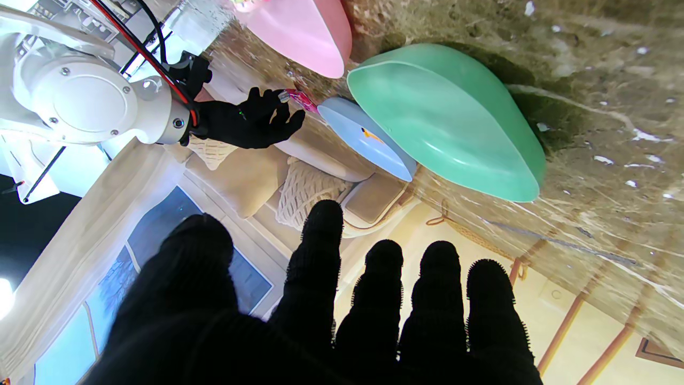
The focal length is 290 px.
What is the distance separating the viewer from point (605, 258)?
0.250 m

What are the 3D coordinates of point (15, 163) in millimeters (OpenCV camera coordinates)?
(-2137, -218, 1854)

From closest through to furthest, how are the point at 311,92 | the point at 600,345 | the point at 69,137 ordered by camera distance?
the point at 69,137, the point at 311,92, the point at 600,345

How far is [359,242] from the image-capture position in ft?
2.192

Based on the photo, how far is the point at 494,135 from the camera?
0.605 feet

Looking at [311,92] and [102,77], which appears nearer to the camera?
[102,77]

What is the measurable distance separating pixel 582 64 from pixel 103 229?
112.9 cm

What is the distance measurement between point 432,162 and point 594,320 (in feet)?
1.476

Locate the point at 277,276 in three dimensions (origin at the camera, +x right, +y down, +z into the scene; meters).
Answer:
(-0.159, 0.188, 0.699)

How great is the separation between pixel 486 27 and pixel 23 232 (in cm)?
384.7

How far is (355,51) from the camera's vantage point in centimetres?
20.8

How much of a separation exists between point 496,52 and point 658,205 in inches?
4.63

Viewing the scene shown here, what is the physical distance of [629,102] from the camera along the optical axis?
0.109m

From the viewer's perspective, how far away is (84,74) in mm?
258

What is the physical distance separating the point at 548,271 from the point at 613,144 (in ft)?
1.352

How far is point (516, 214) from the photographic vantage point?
29.6 cm

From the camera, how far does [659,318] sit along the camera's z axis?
0.289 meters

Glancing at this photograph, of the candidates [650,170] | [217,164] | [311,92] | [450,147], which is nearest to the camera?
[650,170]

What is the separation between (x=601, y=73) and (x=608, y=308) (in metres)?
0.455

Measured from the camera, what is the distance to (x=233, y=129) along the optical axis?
40.5cm

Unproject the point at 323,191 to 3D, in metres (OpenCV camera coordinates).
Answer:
(-0.051, -0.016, 0.710)

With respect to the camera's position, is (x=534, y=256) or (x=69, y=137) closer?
(x=69, y=137)

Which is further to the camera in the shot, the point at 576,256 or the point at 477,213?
the point at 477,213
